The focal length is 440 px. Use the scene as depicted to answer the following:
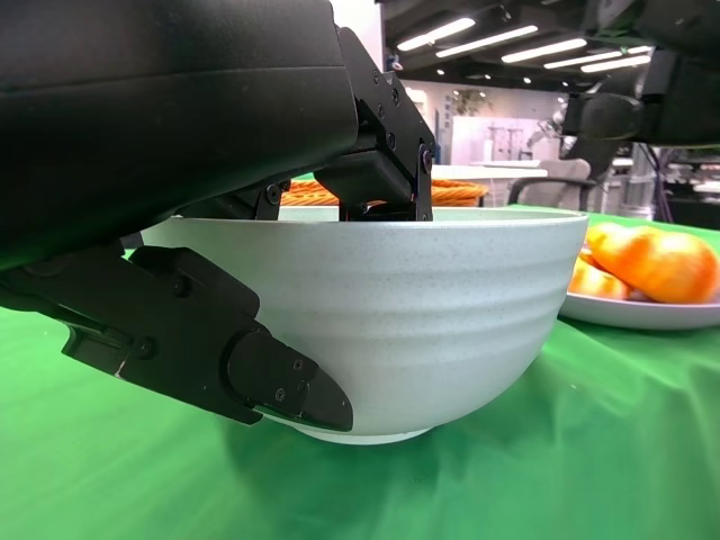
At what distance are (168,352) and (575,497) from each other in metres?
0.16

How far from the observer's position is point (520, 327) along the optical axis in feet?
0.50

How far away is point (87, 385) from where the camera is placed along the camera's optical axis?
9.59 inches

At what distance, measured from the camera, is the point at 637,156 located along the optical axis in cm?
235.4

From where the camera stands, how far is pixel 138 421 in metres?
0.21

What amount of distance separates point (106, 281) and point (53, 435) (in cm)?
16.8

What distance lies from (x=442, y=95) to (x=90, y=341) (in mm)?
6593

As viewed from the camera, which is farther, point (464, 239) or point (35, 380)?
point (35, 380)

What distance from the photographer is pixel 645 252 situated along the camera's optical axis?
1.101 feet

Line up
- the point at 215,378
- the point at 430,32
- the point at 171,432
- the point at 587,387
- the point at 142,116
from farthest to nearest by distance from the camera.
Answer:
1. the point at 430,32
2. the point at 587,387
3. the point at 171,432
4. the point at 215,378
5. the point at 142,116

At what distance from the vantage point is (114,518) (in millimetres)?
157

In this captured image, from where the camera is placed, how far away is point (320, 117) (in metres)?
0.09

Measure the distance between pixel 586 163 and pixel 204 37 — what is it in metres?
2.06

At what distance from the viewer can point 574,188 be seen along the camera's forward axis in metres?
1.85

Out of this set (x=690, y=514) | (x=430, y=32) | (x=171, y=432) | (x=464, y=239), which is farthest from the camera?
(x=430, y=32)

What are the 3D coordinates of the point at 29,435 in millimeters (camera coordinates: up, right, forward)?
(-77, -157, 201)

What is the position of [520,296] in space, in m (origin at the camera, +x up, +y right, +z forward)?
(-0.008, 0.050, 0.144)

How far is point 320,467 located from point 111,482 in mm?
83

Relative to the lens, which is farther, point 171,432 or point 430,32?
point 430,32

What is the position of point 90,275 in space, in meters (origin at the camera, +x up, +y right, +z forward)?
(-0.001, -0.053, 0.083)

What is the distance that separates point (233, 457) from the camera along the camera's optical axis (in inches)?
7.43

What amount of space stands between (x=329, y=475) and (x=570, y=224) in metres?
0.14
